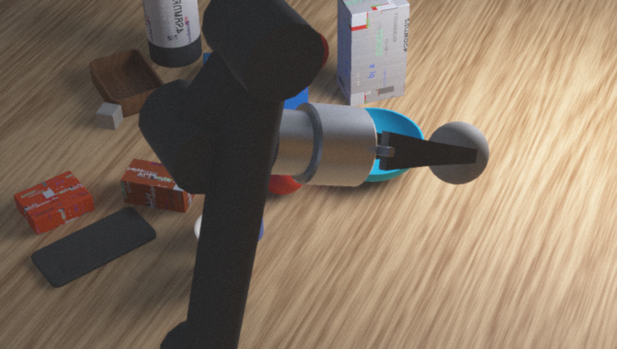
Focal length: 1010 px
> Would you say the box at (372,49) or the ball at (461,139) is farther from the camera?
The box is the farther one.
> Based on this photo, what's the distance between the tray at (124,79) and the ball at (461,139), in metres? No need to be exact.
Best guess: 0.8 meters.
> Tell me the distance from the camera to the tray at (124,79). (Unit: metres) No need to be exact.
Its depth is about 1.6 meters.
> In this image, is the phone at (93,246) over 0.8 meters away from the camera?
Yes.
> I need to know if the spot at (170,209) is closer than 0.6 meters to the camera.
No.
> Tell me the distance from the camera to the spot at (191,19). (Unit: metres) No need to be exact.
It's 1.6 meters away.
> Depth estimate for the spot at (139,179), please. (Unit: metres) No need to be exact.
1.4 meters, roughly.
